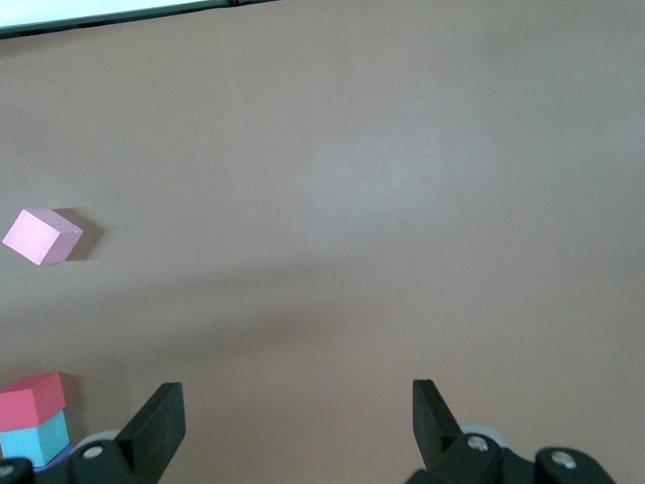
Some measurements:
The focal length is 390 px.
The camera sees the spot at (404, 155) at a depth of 0.61 m.
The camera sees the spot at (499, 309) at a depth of 0.63 m.
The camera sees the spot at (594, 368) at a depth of 0.63 m.
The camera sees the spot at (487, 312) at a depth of 0.63 m.
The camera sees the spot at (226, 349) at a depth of 0.63 m.
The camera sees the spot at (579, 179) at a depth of 0.61 m.
